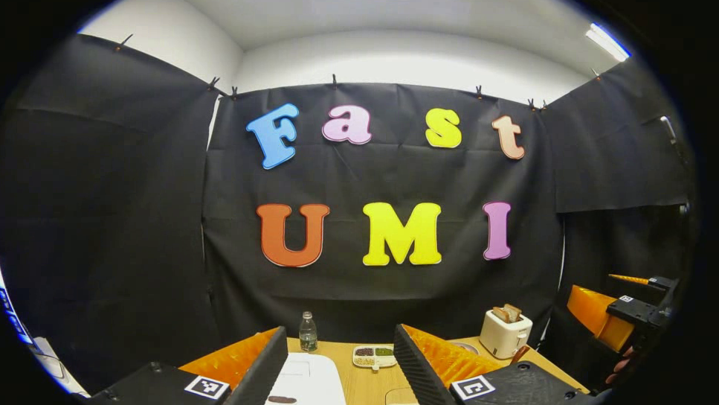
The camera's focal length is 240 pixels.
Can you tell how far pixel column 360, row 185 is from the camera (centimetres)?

Roughly 99.1 centimetres

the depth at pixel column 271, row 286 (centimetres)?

Roughly 89.1 centimetres

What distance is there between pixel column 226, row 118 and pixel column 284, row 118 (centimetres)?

Roughly 33.1 centimetres

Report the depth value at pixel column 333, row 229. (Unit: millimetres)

Roughly 961 millimetres

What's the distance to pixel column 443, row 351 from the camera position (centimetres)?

Roughly 9.3 centimetres

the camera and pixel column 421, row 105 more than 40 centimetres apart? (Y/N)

Y

